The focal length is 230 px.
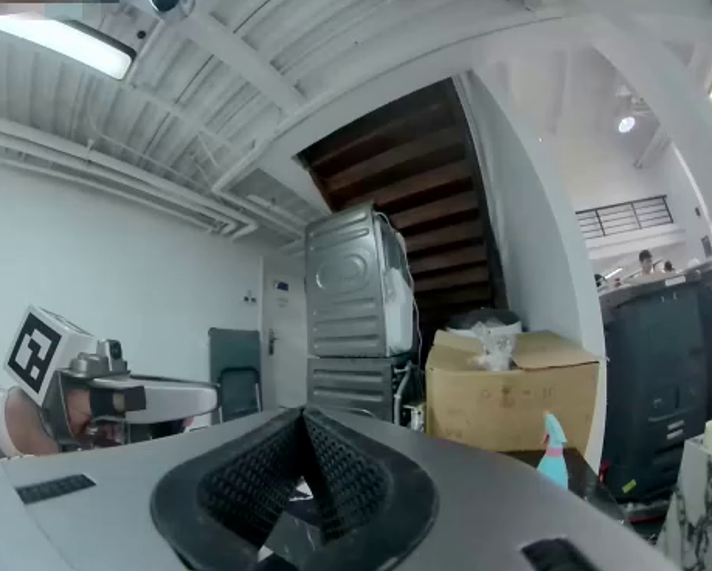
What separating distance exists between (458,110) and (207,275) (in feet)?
8.822

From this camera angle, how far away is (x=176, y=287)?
183.1 cm

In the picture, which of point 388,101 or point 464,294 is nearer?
point 388,101

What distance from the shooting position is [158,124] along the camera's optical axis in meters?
1.236

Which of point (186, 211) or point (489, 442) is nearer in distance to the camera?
point (489, 442)

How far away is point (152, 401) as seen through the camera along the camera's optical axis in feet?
0.408

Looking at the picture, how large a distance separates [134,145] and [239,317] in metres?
2.059

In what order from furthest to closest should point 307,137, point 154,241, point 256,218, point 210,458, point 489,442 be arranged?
point 256,218 > point 154,241 > point 307,137 > point 489,442 > point 210,458

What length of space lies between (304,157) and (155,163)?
139.0cm

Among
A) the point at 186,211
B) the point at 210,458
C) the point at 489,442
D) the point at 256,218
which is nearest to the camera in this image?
the point at 210,458

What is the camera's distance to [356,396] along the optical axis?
112.1 centimetres

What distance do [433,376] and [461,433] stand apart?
0.699 ft

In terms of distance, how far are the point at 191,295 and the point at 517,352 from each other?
8.241 feet

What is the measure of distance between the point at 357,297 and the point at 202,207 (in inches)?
73.76

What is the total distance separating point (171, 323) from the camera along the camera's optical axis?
1.719 m

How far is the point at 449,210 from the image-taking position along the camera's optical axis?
1980 millimetres

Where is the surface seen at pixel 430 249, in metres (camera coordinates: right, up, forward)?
(0.780, 0.377, 2.436)

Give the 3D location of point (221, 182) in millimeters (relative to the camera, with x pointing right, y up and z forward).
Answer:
(-1127, 905, 1700)

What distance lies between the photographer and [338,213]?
4.511ft

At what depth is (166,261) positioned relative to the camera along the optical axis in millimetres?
1791

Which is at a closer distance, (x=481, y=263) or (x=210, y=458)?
(x=210, y=458)

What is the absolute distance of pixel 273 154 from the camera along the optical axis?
1.605m

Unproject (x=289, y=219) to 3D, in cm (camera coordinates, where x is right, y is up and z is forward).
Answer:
(-72.5, 74.0, 246.9)
